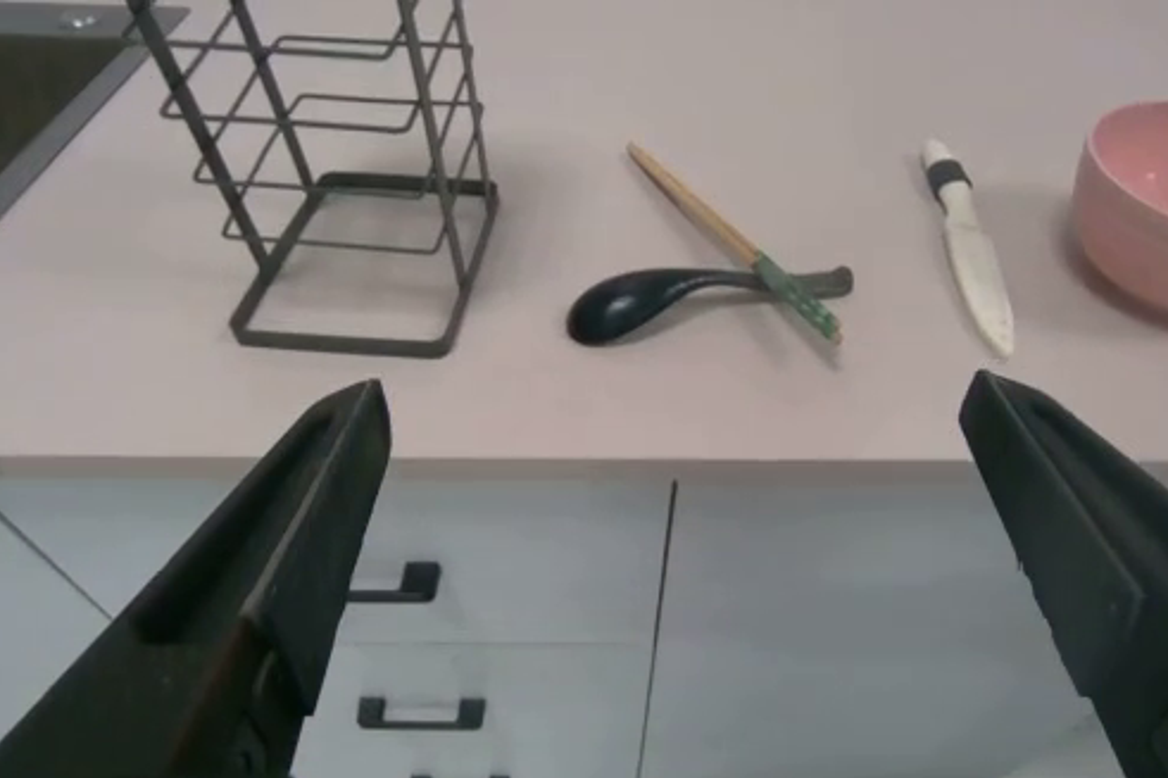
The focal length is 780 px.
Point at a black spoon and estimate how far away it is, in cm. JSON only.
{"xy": [633, 296], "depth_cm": 39.5}
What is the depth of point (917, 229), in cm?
48.7
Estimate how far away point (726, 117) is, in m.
0.57
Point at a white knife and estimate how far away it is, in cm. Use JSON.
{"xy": [971, 251], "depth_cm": 45.7}
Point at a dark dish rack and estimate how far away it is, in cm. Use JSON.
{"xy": [331, 186], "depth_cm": 48.8}
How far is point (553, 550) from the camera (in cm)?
44.7
